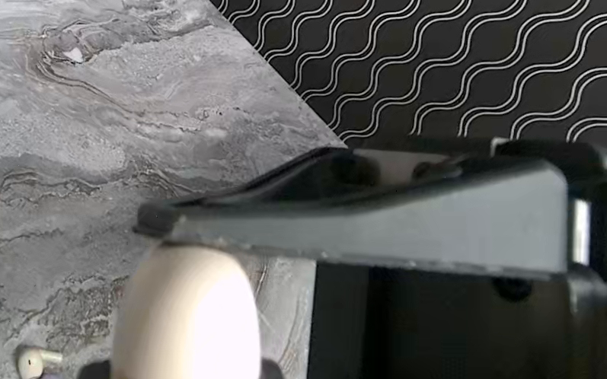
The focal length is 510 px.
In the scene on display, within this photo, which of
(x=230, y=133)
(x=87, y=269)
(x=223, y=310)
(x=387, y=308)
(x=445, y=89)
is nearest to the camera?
(x=223, y=310)

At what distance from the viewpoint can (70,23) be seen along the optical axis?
505 mm

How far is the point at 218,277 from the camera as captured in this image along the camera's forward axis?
0.077m

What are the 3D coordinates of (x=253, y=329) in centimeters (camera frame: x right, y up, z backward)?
(-0.8, -1.9, -8.0)

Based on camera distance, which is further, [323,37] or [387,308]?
[323,37]

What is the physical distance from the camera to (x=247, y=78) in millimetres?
683

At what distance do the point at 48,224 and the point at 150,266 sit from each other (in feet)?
1.158

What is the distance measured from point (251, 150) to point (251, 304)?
53.2 centimetres

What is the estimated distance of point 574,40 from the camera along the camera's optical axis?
65.3cm

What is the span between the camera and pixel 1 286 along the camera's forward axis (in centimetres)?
33.5

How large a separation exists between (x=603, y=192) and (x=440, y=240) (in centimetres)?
4.7

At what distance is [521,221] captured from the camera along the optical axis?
0.364 ft

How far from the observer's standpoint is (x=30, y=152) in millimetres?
397

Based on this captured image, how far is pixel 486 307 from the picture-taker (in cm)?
13.1

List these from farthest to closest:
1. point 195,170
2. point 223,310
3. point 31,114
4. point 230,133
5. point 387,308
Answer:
point 230,133 > point 195,170 > point 31,114 > point 387,308 > point 223,310

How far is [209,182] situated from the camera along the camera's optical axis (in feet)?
1.751

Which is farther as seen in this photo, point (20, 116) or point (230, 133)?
point (230, 133)

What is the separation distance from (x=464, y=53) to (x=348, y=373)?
61.3cm

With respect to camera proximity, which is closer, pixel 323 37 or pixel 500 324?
pixel 500 324

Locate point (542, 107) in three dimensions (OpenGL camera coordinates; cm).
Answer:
(28.1, 10.0, -69.9)

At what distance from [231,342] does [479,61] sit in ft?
2.248

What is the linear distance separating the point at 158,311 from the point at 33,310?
1.077 ft

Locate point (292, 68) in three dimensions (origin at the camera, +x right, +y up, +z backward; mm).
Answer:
(-20, 177, -787)
